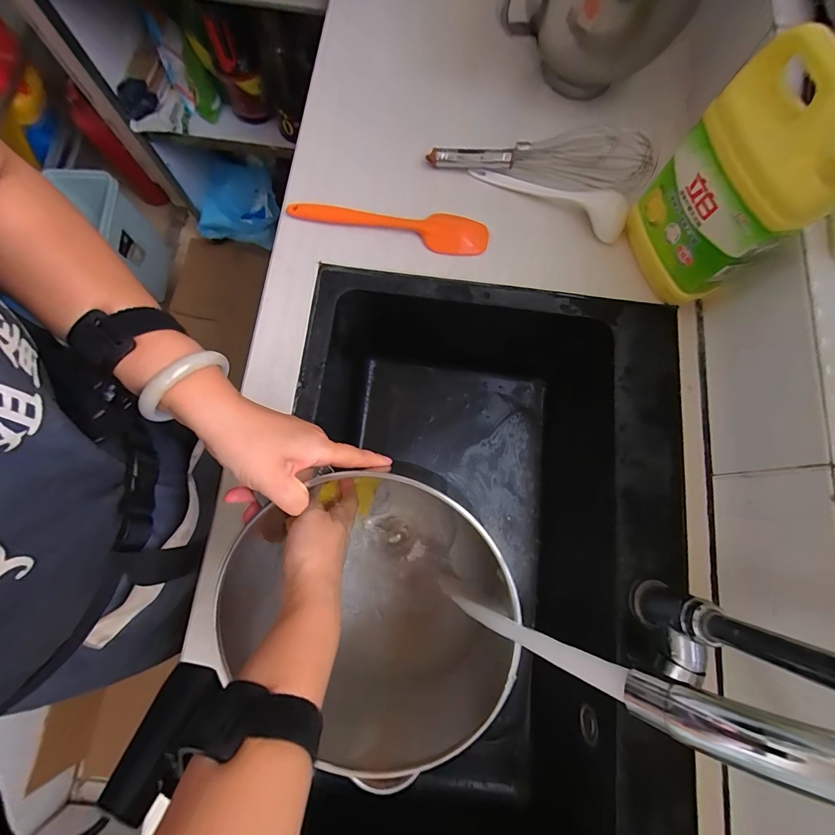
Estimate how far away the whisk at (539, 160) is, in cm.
51.2
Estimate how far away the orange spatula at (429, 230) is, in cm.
49.9
